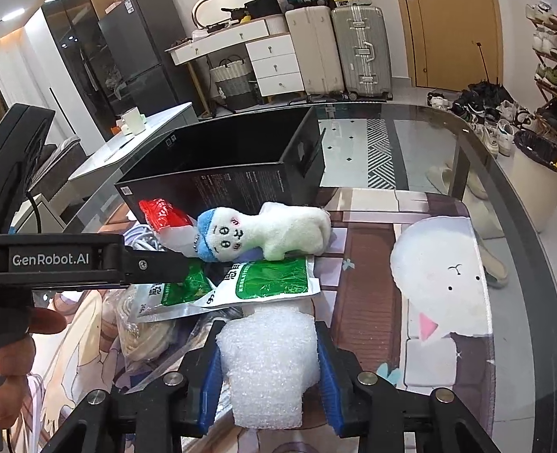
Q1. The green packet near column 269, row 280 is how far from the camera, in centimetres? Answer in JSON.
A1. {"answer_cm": 15.4}

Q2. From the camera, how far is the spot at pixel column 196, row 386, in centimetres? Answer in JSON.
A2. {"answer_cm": 6.9}

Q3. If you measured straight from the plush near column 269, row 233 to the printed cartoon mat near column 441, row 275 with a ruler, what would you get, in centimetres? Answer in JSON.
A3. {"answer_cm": 12.2}

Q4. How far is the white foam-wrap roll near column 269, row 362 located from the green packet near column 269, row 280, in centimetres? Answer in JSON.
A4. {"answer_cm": 7.1}

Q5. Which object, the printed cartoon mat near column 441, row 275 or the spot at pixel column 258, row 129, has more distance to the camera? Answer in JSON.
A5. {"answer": "spot at pixel column 258, row 129"}

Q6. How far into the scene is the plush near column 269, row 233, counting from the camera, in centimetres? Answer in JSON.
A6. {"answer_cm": 17.0}

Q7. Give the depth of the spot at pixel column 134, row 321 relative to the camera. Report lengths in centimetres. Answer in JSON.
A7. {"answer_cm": 15.2}

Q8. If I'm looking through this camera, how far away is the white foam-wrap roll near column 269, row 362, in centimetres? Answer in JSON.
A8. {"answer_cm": 8.6}

